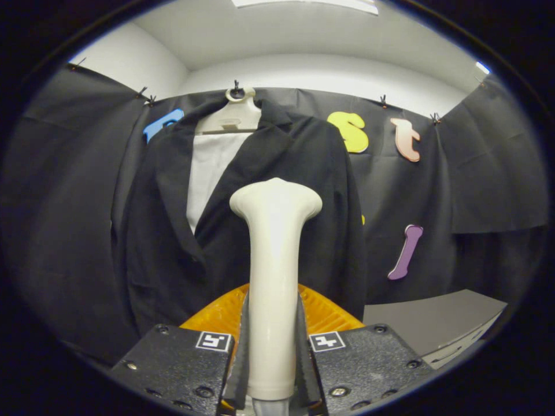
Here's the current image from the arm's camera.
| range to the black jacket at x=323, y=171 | 26.2 centimeters |
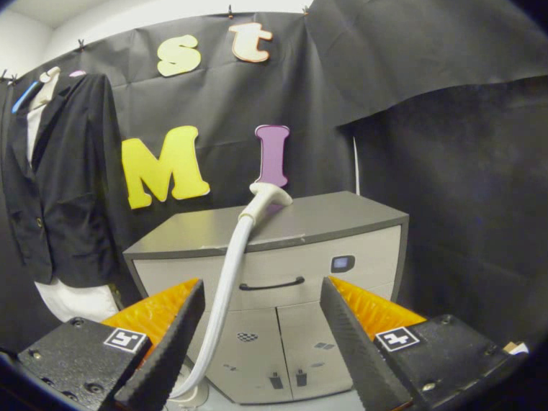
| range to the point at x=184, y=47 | 71.9 centimeters |
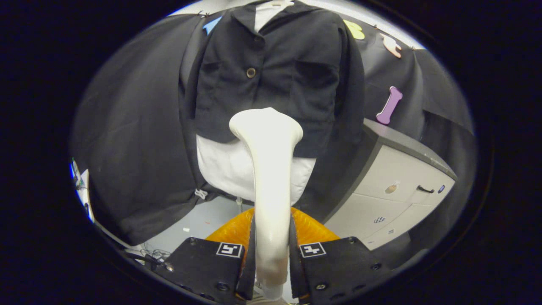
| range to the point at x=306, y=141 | 26.5 centimeters |
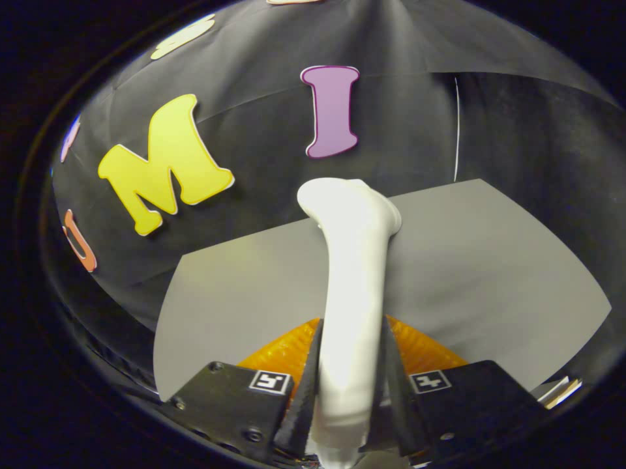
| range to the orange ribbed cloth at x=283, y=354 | 9.0 centimeters |
